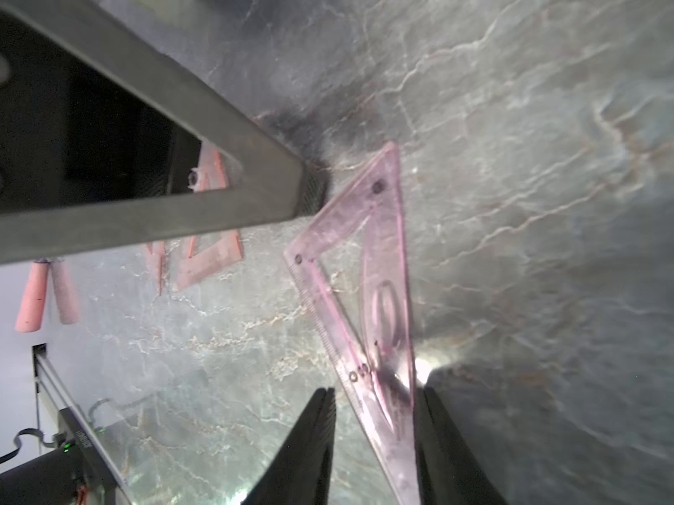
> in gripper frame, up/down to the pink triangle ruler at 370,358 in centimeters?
Looking through the wrist camera, the vertical separation between the gripper's forward line and the pink triangle ruler at 370,358 is 0.3 centimetres up.
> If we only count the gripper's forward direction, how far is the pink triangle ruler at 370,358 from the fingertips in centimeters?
The forward distance from the fingertips along the approach axis to the pink triangle ruler at 370,358 is 1.7 centimetres.
